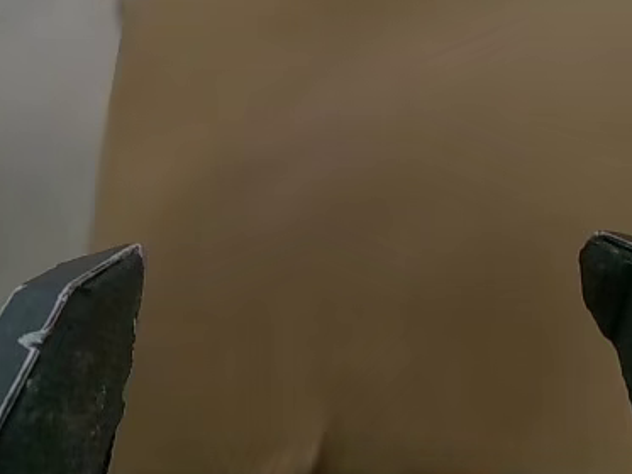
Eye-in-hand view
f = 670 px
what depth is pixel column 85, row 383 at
0.077 meters
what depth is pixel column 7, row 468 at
0.061 meters
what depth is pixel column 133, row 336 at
0.096 meters
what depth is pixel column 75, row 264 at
0.085 meters
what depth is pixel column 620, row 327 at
0.096 meters
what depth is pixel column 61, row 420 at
0.070 meters
